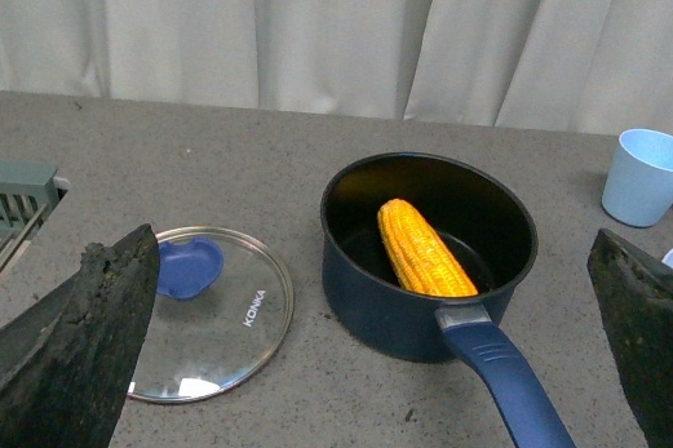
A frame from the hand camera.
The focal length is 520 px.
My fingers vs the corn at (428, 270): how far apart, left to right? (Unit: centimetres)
right 7.1 cm
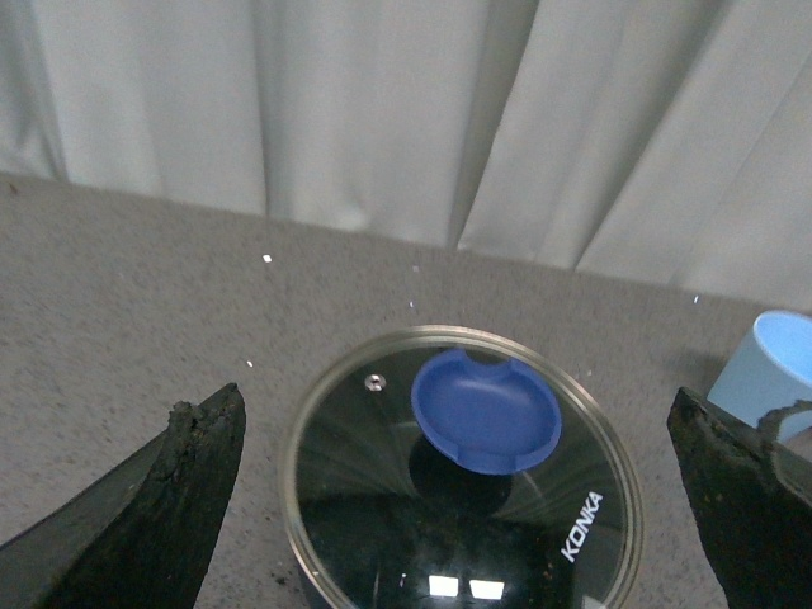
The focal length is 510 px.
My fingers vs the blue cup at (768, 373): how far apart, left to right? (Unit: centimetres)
right 24.0 cm
